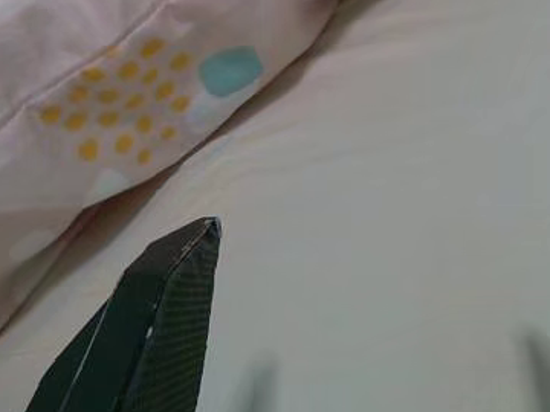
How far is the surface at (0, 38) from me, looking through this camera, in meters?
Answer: 0.201 m or so.
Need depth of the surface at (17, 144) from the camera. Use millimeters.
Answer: The camera is 211 mm from the surface at (17, 144).
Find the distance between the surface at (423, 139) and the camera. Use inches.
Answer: 8.8 in or so.
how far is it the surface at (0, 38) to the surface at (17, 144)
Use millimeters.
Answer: 33 mm
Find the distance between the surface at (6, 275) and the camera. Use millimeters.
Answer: 242 mm.
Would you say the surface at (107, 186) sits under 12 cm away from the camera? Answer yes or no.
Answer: no
